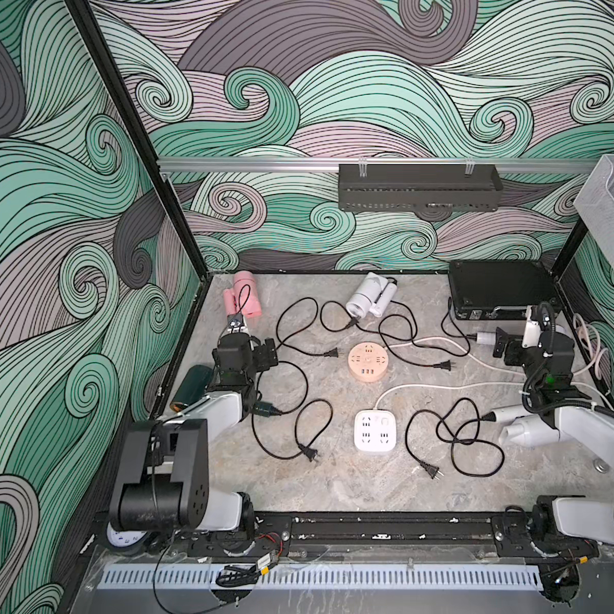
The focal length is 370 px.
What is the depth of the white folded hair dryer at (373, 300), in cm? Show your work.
True size: about 12.2 cm
Endpoints: (355, 290), (391, 309)
Size in the image = sqrt((391 - 355)^2 + (309 - 290)^2) = 41 px
Distance = focal length * true size / size in the image = 370 * 12.2 / 41 = 110.1 cm
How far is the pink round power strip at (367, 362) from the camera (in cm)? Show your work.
True size: about 10.7 cm
Endpoints: (353, 347), (381, 376)
Size in the image = sqrt((381 - 353)^2 + (376 - 347)^2) = 40 px
Distance = focal length * true size / size in the image = 370 * 10.7 / 40 = 99.0 cm
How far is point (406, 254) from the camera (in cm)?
123.2
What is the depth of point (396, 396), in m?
0.950
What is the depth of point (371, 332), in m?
1.086
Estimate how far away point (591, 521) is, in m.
0.553
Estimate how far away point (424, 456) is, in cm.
85.6
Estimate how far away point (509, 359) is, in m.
0.825
